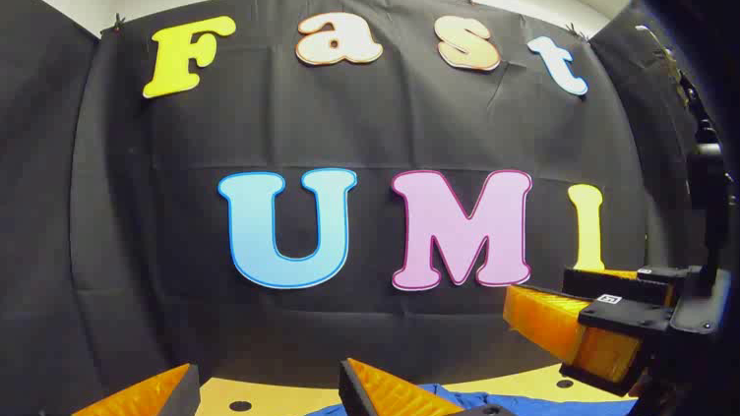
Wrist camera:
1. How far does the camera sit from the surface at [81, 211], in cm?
63.3 centimeters
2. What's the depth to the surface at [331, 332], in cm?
80.4 centimeters
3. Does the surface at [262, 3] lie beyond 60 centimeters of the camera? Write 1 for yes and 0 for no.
1
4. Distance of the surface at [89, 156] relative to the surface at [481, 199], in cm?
120.3 centimeters
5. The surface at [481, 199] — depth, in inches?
35.5 inches
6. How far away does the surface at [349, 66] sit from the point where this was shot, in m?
0.960 meters
